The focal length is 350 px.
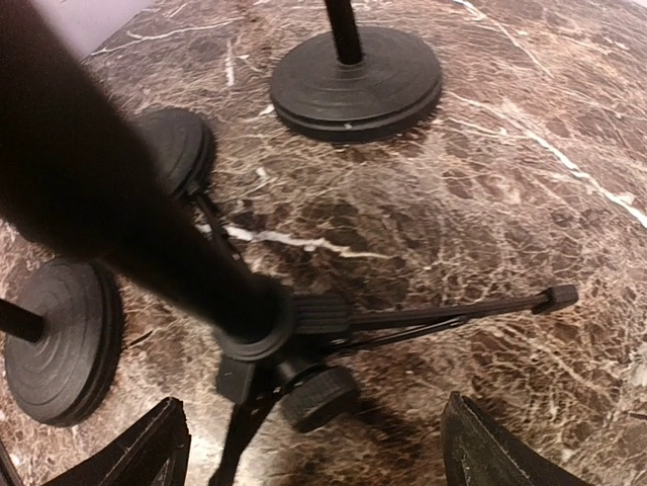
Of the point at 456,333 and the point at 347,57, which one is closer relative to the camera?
the point at 456,333

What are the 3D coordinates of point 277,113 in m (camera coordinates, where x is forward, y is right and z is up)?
(0.206, -0.023, 0.081)

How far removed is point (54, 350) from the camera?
148 millimetres

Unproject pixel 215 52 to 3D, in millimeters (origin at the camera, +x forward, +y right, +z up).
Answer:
(281, -92, 179)

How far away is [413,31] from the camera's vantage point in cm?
23.4

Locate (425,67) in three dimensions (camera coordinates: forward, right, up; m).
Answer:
(0.187, 0.068, 0.108)

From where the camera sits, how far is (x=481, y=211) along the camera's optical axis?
0.154 m

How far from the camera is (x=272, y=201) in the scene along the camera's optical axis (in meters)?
0.182

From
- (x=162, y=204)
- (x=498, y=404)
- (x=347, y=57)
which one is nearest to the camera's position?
(x=162, y=204)

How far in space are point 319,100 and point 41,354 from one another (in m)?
0.218

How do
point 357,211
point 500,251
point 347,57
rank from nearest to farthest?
point 500,251 < point 357,211 < point 347,57

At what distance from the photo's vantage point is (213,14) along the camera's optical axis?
1.096 feet

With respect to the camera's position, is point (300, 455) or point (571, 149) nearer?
point (300, 455)

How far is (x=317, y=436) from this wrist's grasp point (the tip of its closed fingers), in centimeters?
4.0

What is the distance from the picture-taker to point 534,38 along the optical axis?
0.683ft

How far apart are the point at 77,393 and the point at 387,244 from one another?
174 mm

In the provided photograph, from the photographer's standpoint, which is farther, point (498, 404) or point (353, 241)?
point (353, 241)

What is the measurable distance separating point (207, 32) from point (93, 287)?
286mm

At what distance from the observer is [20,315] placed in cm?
14.0

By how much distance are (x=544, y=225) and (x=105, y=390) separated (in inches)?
9.36

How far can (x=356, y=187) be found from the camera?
17.5 cm

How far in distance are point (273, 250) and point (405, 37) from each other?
0.559 ft

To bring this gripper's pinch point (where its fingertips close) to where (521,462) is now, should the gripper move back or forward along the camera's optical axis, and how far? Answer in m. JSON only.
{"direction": "back", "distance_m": 0.038}

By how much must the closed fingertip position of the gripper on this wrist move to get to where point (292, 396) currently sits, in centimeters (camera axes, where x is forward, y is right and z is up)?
(-1.4, -0.6, 1.5)

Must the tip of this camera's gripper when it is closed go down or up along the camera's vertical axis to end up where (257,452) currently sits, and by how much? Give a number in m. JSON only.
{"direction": "down", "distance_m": 0.034}

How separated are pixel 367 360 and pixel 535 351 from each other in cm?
7.2

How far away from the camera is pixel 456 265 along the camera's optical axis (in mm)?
145
